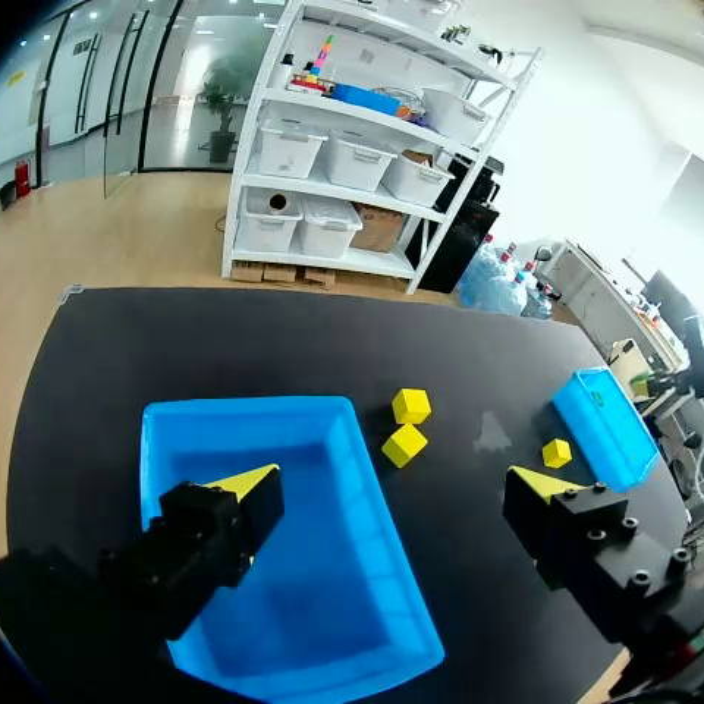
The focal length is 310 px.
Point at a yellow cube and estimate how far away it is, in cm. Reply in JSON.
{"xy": [405, 440], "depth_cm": 30.0}
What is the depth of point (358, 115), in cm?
100.9
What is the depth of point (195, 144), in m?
1.862
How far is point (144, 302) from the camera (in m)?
0.300
